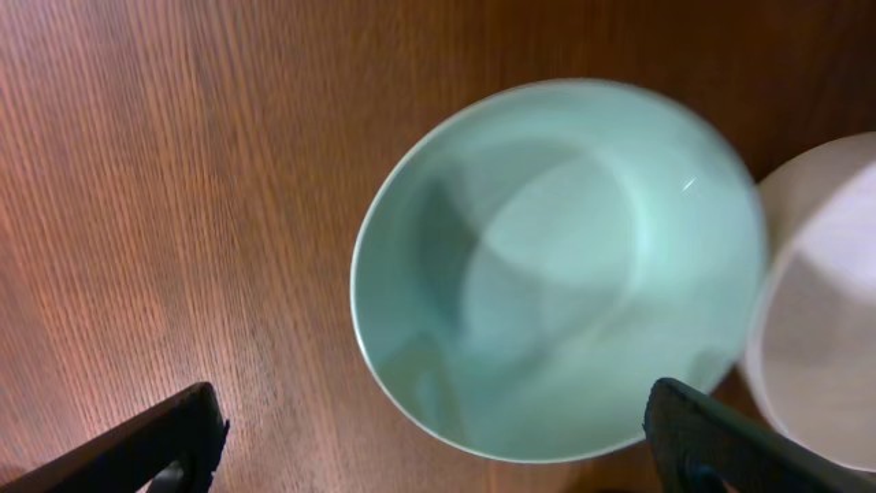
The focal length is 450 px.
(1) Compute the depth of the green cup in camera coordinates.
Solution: 7.1 inches.
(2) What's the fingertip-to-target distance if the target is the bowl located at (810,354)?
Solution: 7.3 inches.
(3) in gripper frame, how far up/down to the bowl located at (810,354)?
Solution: Down by 2.0 inches.
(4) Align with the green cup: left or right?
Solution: Right.
